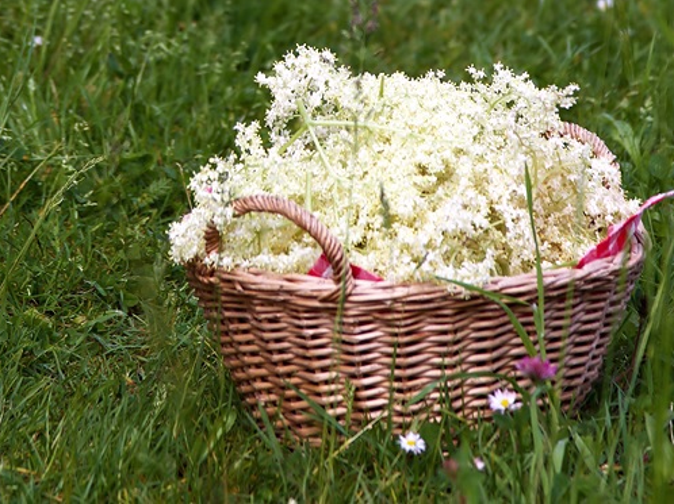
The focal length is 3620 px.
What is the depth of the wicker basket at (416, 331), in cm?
282.4
